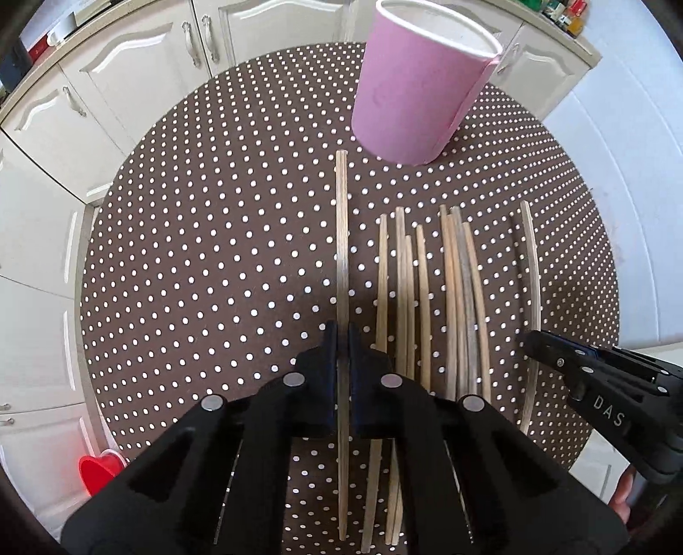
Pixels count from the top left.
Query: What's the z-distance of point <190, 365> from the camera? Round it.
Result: Roughly 0.15 metres from the viewpoint.
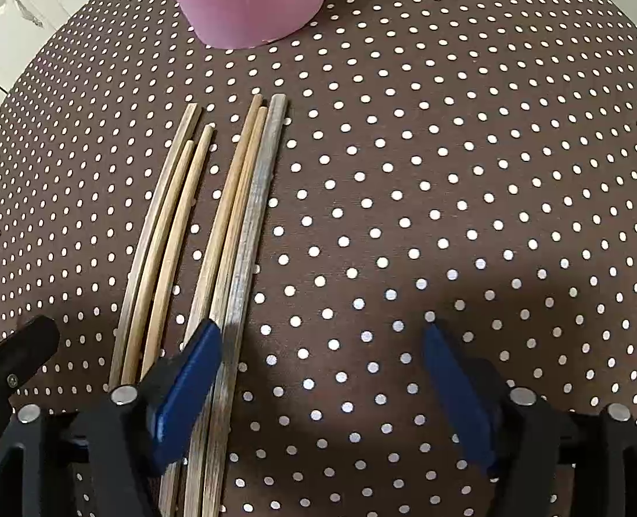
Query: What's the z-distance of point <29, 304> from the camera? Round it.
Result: Roughly 0.15 metres from the viewpoint.
